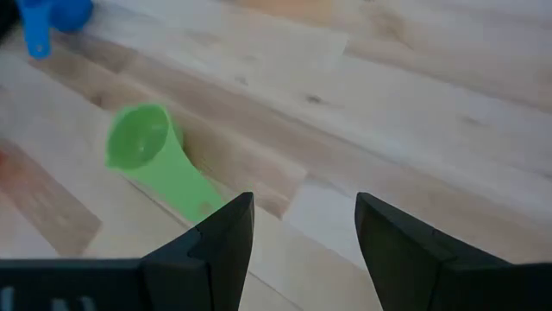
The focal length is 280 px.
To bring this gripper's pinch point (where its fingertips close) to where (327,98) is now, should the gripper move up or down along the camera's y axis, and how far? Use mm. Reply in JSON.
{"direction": "up", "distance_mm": 71}

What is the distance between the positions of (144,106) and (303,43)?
0.161 m

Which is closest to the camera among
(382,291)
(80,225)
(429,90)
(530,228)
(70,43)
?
(382,291)

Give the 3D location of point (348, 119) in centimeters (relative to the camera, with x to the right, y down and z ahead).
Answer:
(5.7, -3.2, 23.0)

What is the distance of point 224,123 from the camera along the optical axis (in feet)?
0.865

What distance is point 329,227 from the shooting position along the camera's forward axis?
0.204m

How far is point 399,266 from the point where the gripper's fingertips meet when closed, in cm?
4.3

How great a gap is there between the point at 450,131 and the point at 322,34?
0.480ft

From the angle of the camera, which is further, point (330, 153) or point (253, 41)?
point (253, 41)

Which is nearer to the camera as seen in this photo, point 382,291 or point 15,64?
point 382,291

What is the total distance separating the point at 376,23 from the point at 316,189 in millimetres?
165

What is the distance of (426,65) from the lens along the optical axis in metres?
0.228

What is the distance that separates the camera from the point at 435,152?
202 millimetres

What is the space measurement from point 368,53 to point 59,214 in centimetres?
33.7

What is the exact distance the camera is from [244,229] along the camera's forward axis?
8.7cm

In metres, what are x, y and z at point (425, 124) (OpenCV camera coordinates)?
(0.110, -0.025, 0.211)

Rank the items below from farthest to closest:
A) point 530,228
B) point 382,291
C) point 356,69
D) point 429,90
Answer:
point 356,69, point 429,90, point 530,228, point 382,291

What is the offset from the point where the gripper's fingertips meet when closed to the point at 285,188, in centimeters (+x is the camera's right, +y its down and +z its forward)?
(-0.6, 0.6, 11.5)

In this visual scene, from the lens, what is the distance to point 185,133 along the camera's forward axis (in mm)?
272

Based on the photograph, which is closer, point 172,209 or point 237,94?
point 172,209

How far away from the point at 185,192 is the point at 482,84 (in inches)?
9.53

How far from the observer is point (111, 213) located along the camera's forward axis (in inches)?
10.30

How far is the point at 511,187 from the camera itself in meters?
0.181

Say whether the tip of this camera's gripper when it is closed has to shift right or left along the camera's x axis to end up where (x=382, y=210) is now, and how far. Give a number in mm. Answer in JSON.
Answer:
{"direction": "right", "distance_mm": 21}

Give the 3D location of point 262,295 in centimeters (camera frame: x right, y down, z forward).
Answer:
(-1.3, 9.9, 20.0)

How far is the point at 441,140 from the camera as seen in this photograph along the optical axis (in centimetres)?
20.4

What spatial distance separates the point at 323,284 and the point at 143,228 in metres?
0.162
